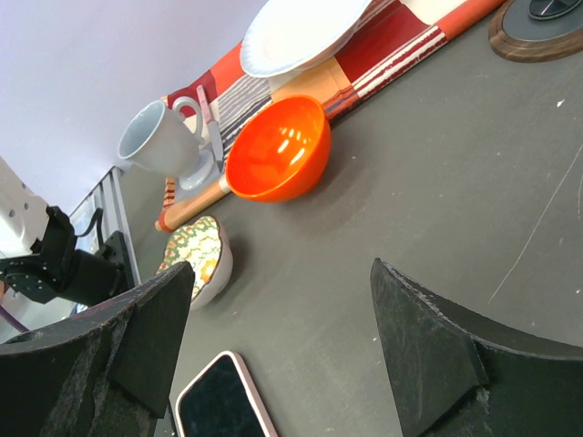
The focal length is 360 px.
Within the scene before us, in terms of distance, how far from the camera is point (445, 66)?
1.062 ft

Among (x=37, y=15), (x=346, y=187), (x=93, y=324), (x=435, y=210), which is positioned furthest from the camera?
(x=37, y=15)

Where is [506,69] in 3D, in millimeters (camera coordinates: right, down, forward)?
(174, -123, 286)

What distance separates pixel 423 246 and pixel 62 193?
688 mm

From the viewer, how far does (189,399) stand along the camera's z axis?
305 mm

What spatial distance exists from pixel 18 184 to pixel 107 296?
0.173 meters

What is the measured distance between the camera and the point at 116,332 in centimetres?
8.2

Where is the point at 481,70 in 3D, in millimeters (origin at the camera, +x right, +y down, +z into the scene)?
(161, -128, 299)

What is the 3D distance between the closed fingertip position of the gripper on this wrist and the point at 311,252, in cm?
16.9

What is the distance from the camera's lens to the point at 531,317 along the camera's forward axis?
0.662ft

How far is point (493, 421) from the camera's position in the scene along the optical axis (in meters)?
0.065

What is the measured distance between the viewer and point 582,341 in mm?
185

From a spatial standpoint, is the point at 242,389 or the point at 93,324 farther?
the point at 242,389

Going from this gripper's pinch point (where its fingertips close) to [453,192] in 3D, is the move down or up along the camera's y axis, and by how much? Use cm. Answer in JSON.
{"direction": "up", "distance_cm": 4.2}

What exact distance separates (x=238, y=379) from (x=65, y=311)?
390 mm

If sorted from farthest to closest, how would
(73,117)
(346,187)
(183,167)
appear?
1. (73,117)
2. (183,167)
3. (346,187)

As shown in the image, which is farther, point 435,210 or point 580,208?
point 435,210

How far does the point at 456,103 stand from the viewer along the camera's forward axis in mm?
299

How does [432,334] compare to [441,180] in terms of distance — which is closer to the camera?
[432,334]

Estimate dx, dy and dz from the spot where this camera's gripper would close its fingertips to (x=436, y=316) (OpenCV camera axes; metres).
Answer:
(0.041, 0.004, -0.059)

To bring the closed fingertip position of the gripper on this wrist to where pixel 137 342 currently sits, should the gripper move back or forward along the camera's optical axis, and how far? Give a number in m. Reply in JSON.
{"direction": "back", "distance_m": 0.056}

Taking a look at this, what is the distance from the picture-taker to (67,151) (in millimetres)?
642

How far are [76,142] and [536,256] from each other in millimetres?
705

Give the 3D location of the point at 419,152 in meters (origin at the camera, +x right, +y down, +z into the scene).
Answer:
(0.107, -0.058, 0.298)

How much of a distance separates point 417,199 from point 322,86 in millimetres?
199

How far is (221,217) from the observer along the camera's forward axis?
1.369 ft

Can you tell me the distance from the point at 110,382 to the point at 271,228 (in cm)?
28.4
